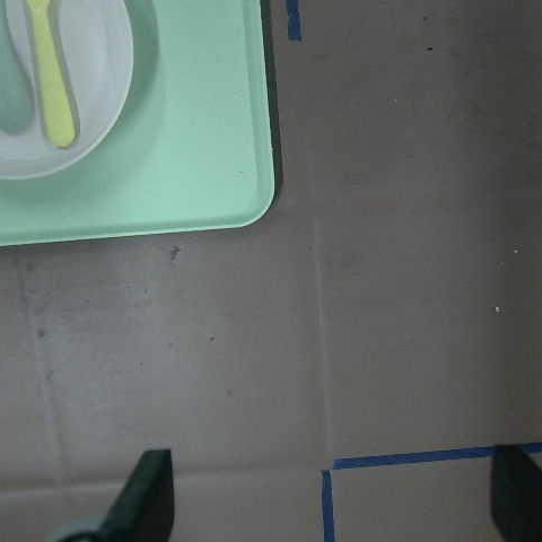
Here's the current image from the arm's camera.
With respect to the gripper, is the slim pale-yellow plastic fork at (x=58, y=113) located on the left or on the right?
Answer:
left
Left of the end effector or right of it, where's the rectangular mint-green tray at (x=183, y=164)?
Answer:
left
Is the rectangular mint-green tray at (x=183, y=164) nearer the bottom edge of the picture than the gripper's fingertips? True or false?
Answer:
false
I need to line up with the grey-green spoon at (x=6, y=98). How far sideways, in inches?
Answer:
left by 9.6 inches
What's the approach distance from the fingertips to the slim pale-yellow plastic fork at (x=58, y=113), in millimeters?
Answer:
272 millimeters
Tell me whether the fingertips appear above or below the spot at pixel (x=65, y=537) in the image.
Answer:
above
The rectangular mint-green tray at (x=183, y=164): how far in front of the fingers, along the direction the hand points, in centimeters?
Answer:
28.6 centimeters
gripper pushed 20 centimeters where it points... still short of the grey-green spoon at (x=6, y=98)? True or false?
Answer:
true
